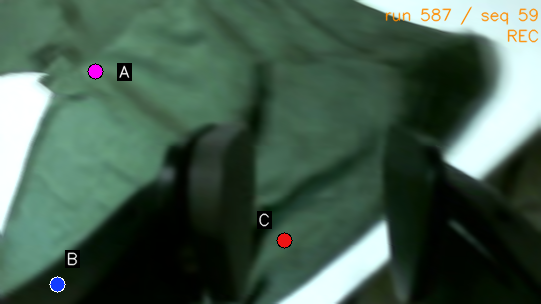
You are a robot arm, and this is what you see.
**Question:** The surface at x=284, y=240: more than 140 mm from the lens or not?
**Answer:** yep

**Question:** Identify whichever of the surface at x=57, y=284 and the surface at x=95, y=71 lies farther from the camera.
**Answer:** I'd go with the surface at x=95, y=71.

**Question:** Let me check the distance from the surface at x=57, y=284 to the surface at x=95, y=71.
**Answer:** About 352 mm apart.

